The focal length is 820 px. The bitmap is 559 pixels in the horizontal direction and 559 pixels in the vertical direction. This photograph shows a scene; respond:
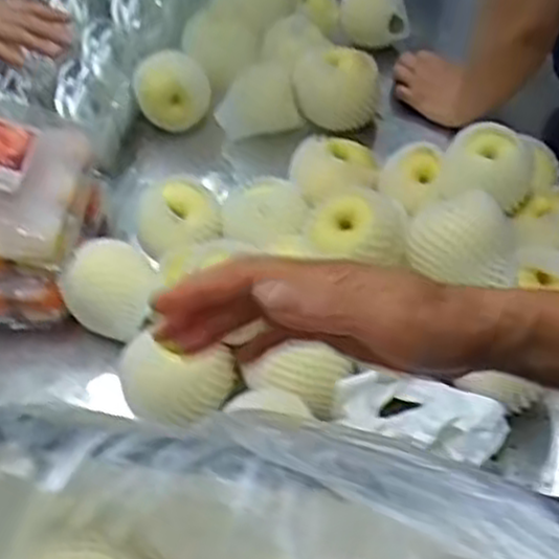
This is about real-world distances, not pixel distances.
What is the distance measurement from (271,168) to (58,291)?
0.33m

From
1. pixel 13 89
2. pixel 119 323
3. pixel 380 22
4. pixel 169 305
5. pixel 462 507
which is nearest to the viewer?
pixel 462 507

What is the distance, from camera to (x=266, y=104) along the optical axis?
41.35 inches

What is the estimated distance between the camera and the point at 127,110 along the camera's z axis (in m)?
1.07

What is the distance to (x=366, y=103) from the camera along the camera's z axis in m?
1.05

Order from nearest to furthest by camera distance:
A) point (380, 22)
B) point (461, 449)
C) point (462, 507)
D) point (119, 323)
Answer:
1. point (462, 507)
2. point (461, 449)
3. point (119, 323)
4. point (380, 22)

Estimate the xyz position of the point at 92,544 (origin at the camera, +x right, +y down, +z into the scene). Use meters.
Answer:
(-0.095, 0.135, 0.417)

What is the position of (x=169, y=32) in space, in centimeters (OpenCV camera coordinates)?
(-15.6, -35.1, 122.1)

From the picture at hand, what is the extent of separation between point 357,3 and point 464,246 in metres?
0.58

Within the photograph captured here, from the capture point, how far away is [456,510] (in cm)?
31.2

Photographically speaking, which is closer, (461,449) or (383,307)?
(383,307)

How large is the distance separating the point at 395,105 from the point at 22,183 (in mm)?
514

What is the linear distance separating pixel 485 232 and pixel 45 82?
613 mm

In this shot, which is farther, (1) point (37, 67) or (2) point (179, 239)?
(1) point (37, 67)

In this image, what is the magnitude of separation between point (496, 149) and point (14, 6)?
64.0 centimetres

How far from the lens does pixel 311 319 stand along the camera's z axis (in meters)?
0.36

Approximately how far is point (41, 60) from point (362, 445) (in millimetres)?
835

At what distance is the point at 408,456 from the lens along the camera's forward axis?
1.146 feet

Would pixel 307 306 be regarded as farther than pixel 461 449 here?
No

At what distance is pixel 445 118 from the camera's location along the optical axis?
41.67 inches

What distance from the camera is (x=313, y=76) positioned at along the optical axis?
3.419 ft

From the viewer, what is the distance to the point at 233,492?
0.36 metres

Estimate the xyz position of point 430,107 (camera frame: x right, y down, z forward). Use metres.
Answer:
(0.195, -0.221, 1.062)
